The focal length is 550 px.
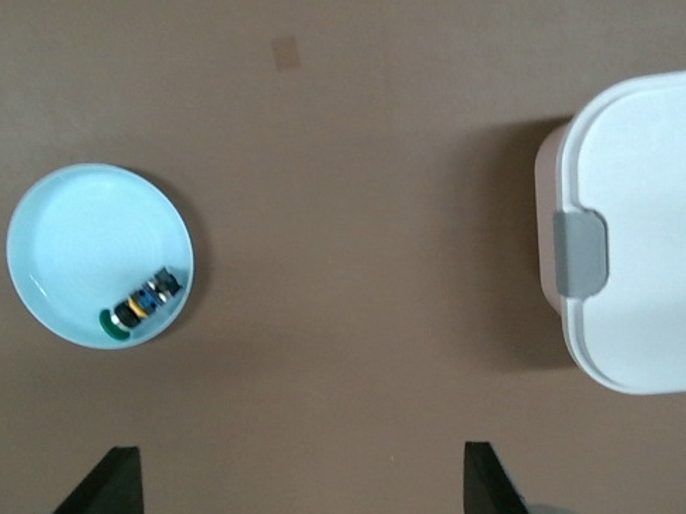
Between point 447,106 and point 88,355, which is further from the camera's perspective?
point 88,355

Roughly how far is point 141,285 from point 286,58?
0.884 feet

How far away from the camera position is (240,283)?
0.558 metres

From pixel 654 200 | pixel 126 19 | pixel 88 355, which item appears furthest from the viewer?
pixel 88 355

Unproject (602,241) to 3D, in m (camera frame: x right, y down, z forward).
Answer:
(0.190, -0.011, 0.399)

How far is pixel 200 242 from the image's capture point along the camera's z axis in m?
0.551

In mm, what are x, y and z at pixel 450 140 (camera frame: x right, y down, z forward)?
(104, -114, 528)

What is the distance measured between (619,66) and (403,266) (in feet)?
0.919

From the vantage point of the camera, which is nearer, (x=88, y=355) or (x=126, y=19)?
(x=126, y=19)

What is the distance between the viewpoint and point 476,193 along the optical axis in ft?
1.765

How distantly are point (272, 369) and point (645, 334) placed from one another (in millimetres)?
350

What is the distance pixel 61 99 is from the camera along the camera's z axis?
526mm

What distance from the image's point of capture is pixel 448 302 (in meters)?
0.559

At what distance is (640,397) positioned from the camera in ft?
1.891

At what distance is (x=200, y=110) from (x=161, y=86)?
4.4 cm

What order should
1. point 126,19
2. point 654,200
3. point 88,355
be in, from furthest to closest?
point 88,355
point 126,19
point 654,200

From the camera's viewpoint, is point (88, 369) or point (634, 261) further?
point (88, 369)

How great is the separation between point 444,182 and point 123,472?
44.6 cm

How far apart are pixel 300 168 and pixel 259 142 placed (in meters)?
0.047

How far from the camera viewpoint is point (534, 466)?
59.3 cm

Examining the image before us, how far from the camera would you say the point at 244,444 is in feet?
1.945

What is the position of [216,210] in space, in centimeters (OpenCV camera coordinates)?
(-12.7, -4.7, 54.5)

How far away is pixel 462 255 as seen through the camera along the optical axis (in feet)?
1.803
